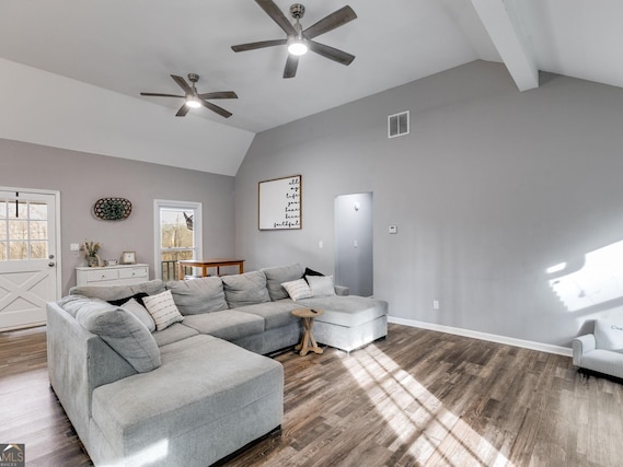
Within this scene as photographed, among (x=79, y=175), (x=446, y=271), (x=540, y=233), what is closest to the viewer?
(x=540, y=233)

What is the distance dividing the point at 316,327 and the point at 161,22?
12.2ft

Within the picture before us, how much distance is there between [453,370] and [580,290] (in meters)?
1.71

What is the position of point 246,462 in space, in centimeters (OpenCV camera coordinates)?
(-39, 138, 190)

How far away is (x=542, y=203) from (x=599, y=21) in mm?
1853

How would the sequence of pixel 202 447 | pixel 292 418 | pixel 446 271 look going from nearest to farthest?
pixel 202 447 → pixel 292 418 → pixel 446 271

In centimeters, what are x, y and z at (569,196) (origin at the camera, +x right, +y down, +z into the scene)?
(285, -41, 356)

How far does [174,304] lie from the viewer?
3208 millimetres

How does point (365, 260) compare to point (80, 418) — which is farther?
point (365, 260)

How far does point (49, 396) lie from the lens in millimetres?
2666

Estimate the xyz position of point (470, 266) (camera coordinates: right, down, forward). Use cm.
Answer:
(209, 43, 423)

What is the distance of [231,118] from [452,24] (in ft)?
13.4

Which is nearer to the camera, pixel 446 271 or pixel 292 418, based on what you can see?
pixel 292 418

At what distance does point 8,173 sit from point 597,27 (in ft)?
23.2

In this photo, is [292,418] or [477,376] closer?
[292,418]

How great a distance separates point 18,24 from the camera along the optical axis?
3.17 meters

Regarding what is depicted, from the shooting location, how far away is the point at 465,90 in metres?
4.24

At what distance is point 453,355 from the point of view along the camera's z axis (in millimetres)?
3579

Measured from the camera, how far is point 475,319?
13.7ft

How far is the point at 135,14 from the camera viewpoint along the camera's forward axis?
3060 millimetres

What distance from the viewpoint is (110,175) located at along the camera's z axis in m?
5.62

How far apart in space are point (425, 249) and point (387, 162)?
148 cm

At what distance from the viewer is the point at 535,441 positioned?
212cm
